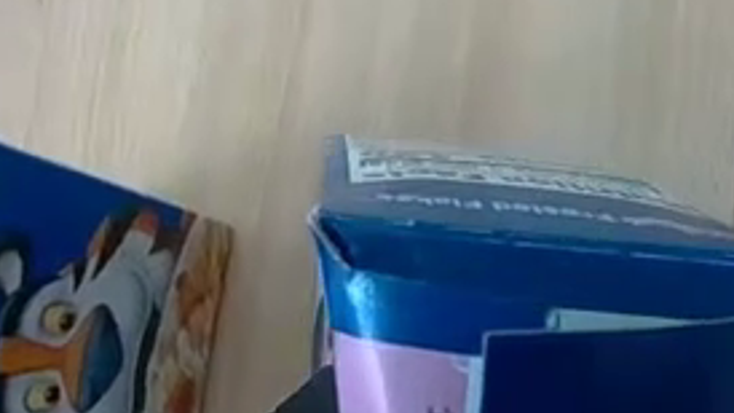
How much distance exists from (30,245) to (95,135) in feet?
0.313

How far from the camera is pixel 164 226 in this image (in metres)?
0.198

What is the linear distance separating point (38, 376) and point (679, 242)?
5.18 inches

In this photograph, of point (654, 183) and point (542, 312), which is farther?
point (654, 183)

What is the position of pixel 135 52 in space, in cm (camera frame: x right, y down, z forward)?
(-6.5, -4.3, 25.0)

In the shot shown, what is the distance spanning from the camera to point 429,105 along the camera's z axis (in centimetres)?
21.7

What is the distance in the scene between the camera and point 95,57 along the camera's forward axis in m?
0.255

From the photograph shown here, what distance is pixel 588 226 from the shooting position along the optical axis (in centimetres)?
7.2

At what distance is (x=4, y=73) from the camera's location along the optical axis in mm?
329

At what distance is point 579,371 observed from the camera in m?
0.064

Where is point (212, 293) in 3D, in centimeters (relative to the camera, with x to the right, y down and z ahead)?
(-3.8, 2.2, 21.9)

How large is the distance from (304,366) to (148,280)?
0.154 feet

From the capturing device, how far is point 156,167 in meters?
0.242

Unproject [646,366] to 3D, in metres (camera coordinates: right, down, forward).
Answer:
(0.021, 0.012, 0.064)

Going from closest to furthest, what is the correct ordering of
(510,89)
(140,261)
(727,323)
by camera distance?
(727,323), (140,261), (510,89)

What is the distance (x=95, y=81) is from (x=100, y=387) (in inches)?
4.15

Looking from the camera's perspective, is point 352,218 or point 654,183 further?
point 654,183

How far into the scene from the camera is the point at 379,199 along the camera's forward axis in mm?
79

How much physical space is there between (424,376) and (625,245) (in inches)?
0.73

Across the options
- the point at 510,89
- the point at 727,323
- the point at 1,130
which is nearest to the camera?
the point at 727,323

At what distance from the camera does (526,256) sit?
65 millimetres

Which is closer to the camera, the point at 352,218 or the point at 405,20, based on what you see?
the point at 352,218
